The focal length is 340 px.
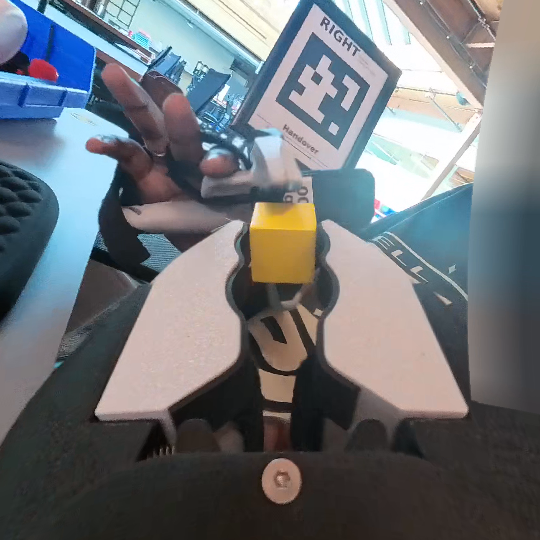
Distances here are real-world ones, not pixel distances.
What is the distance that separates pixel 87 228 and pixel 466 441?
0.276 metres

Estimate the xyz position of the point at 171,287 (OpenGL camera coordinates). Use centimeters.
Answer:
(-2.6, -0.4, -9.4)

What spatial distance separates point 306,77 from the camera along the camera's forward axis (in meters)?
0.586

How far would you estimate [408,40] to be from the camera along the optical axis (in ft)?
15.327

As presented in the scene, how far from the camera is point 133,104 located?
0.593 feet

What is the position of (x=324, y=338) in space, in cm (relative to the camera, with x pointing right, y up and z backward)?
(1.3, -1.5, -7.7)

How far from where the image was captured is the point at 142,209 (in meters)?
0.232

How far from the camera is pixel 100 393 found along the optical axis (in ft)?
0.226

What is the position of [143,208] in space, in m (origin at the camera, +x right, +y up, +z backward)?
(-0.086, 0.044, -0.232)

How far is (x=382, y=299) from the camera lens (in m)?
0.087

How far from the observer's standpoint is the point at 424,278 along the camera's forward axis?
241 mm

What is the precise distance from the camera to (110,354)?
0.251 ft

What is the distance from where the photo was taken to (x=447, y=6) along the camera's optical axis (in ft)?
11.963
